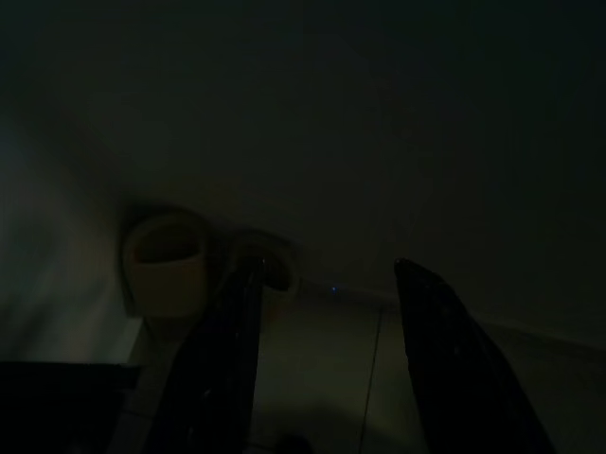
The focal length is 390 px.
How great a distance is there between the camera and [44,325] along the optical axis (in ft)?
1.280

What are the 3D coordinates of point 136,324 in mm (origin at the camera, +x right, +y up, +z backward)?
(-262, -153, -596)

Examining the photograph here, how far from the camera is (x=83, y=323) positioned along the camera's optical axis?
462mm

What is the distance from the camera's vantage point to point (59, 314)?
0.410m

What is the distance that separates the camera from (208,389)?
68 millimetres

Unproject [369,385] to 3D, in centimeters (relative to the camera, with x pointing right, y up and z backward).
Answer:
(11.2, -28.2, -67.9)

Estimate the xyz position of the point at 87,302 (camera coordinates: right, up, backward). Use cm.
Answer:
(-26.2, -9.2, -46.1)

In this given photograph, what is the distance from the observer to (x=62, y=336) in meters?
0.424

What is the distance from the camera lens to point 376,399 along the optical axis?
668 millimetres

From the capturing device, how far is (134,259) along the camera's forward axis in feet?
1.570

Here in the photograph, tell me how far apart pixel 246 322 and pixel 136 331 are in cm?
59.1

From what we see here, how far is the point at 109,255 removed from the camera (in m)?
0.484

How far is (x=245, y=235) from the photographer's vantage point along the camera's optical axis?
505mm
